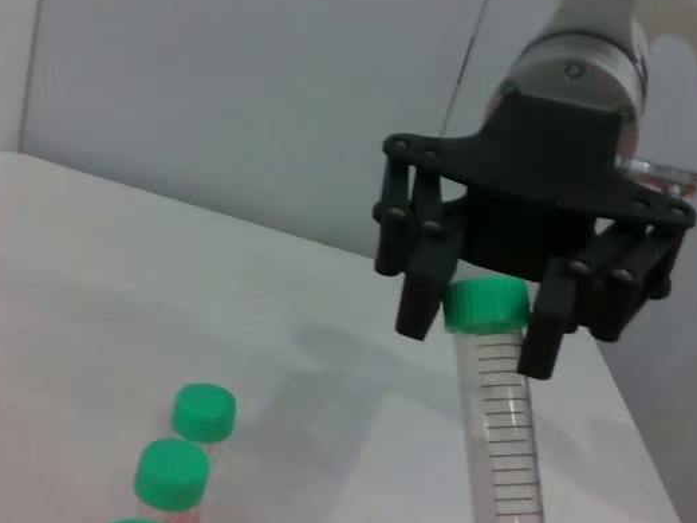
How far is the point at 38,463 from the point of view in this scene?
1.298 feet

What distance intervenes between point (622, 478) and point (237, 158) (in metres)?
0.442

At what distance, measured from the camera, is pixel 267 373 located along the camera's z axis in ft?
1.768

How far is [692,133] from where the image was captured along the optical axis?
763 mm

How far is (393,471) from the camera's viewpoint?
480mm

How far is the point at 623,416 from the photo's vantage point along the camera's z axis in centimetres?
64.3

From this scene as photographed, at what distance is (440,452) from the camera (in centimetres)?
51.4

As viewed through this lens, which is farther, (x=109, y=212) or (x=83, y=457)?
(x=109, y=212)

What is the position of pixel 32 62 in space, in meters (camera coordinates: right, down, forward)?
(-0.296, -0.187, 0.759)

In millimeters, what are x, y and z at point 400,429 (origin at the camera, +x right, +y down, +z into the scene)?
(33, 107, 523)

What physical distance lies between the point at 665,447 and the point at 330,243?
1.368ft

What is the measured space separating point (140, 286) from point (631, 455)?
371 millimetres

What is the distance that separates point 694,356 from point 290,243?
424 mm

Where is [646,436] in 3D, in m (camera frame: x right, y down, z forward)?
(0.312, 0.184, 0.879)

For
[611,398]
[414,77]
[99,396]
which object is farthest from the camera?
[414,77]

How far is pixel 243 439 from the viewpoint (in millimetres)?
463

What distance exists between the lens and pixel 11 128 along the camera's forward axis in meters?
0.769

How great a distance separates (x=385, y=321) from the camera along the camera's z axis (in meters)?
0.670

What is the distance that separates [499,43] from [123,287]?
39.5 cm

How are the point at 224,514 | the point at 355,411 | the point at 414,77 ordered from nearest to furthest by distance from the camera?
the point at 224,514 → the point at 355,411 → the point at 414,77

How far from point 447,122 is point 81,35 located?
0.348 m

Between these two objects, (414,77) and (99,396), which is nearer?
(99,396)

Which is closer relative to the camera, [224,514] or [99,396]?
[224,514]
